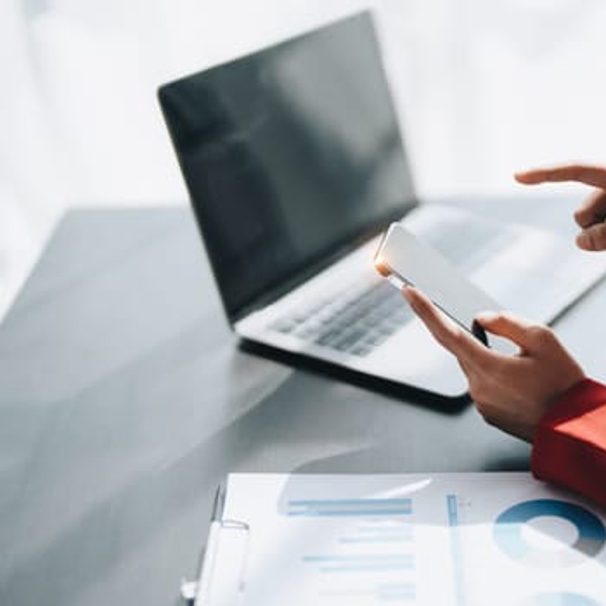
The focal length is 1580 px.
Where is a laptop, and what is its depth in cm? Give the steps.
Position in the image: (335, 208)
Endpoints: (175, 80), (553, 319)
Size in pixels = sqrt((553 - 175)**2 + (319 - 80)**2) = 447 px
Physical size ~ 36.7 cm
Distance from the camera = focal length * physical size / size in pixels = 1580 * 36.7 / 447 = 129.7 cm
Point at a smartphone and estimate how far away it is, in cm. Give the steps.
Position in the image: (433, 277)
Endpoints: (381, 239), (489, 341)
Size in pixels = sqrt((489 - 381)**2 + (341 - 239)**2) = 149 px
Physical size ~ 10.8 cm
Distance from the camera = focal length * physical size / size in pixels = 1580 * 10.8 / 149 = 114.5 cm
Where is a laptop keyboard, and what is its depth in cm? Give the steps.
Position in the image: (383, 300)
Endpoints: (303, 340), (506, 225)
Size in pixels = sqrt((506 - 303)**2 + (340 - 225)**2) = 233 px
Physical size ~ 18.8 cm
Distance from the camera = focal length * physical size / size in pixels = 1580 * 18.8 / 233 = 127.5 cm
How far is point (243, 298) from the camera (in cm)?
125.1
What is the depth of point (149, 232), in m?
1.468
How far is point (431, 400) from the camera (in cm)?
117.9
